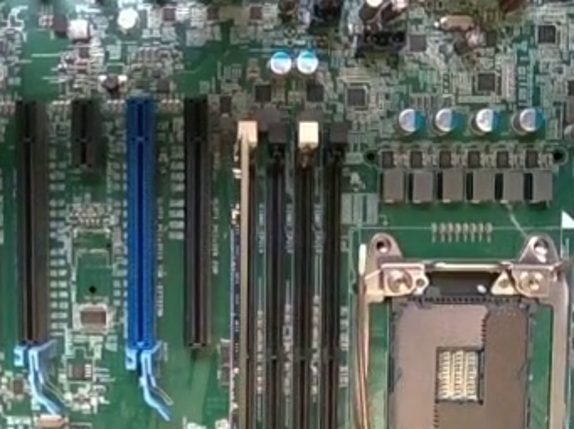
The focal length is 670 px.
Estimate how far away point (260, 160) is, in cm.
24.3
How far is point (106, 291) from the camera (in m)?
0.251
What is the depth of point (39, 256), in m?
0.250
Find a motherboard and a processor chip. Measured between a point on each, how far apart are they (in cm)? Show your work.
Motherboard: pixel (266, 217), depth ≈ 24.4 cm
Processor chip: pixel (457, 402), depth ≈ 24.3 cm
Gap across the image ≈ 9.8 cm
Depth gap = 24.4 - 24.3 = 0.1 cm
Straight-line distance = √(gap across the image² + depth gap²) = √(9.8² + 0.1²) = 9.8 cm
